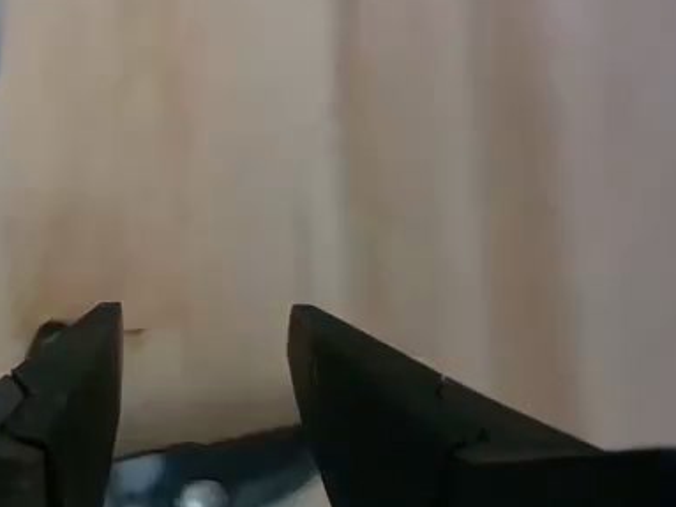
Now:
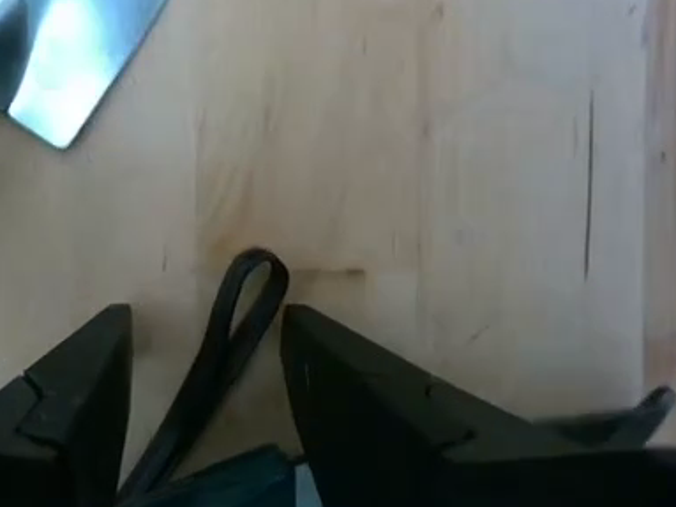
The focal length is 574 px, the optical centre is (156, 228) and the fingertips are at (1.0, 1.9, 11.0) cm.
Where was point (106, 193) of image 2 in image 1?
out of view
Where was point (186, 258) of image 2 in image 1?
[3, 330]
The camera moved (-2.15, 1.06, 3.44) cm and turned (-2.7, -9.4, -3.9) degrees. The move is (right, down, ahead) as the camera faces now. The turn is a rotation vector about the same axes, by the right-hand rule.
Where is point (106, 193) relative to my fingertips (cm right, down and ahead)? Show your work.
Match in image 1: out of view, so can't triangulate
Estimated depth ≈ 11.1 cm
Right of the camera = (x - centre x) · depth / focal length = (106 - 156) · 11.1 / 574 = -1.0 cm
Down from the camera = (y - centre y) · depth / focal length = (193 - 228) · 11.1 / 574 = -0.7 cm
From the fingertips = (right, down, depth) - fingertips = (-1.0, -0.7, 11.1) - (1.0, 1.9, 11.0) = (-2.0, -2.6, 0.1) cm
If I closed now, would that point be between the fingertips? no
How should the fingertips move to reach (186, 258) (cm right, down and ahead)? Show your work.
Match in image 1: (3, 330)
Lens distortion: small
With the camera's turn undone = (3, 330) rotated by (2.7, 9.4, 3.9) degrees = (96, 293)
Parallax in x = 96 - 186 = -90 px
Pixels from centre = 96 - 156 = -60 px
Depth = (focal length · move right - pixels from centre · move ahead) / parallax = (574 · (-2.15) - (-60) · 3.44) / (-90) = (-1234.1 - (-206.4)) / (-90) = -1027.7 / (-90) = 11.4 cm
Right of the camera = (x - centre x) · depth / focal length = (186 - 156) · 11.4 / 574 = 0.6 cm
Down from the camera = (y - centre y) · depth / focal length = (258 - 228) · 11.4 / 574 = 0.6 cm
From the fingertips = (right, down, depth) - fingertips = (0.6, 0.6, 11.4) - (1.0, 1.9, 11.0) = (-0.4, -1.3, 0.4) cm
If I closed now, would that point be between the fingertips? maybe
